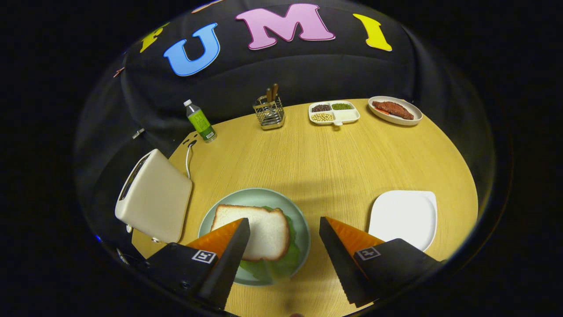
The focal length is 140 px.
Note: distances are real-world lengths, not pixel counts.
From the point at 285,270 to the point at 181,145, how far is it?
2.559 ft

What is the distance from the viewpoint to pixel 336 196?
0.23 meters

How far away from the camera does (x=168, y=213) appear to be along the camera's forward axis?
21.4 centimetres

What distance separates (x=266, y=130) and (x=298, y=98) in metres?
0.26

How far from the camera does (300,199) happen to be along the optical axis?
250 millimetres

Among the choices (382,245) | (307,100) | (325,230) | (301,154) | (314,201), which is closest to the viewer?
(382,245)

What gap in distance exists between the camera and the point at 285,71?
465mm

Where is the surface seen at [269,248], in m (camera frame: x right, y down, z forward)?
(-0.021, 0.129, 0.161)

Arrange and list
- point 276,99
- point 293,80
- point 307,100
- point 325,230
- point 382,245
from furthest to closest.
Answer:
point 307,100
point 293,80
point 276,99
point 325,230
point 382,245

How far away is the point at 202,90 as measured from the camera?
0.52m

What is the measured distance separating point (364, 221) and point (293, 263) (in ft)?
0.43

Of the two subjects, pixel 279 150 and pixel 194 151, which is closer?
pixel 279 150

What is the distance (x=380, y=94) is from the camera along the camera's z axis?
48.8 cm

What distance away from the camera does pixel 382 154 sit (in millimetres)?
264

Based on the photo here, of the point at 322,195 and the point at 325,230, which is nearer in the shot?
the point at 325,230

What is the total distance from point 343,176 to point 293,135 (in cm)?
19.9

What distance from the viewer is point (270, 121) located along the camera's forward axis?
42.9 centimetres

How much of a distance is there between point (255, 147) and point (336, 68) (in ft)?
1.60

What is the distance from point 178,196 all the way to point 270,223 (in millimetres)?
243

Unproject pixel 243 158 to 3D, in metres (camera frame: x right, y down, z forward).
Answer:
(-0.112, -0.017, 0.380)

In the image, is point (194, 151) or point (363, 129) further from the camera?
point (194, 151)

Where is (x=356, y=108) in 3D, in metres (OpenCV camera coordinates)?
(0.246, -0.222, 0.424)

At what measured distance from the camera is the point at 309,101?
1.874ft
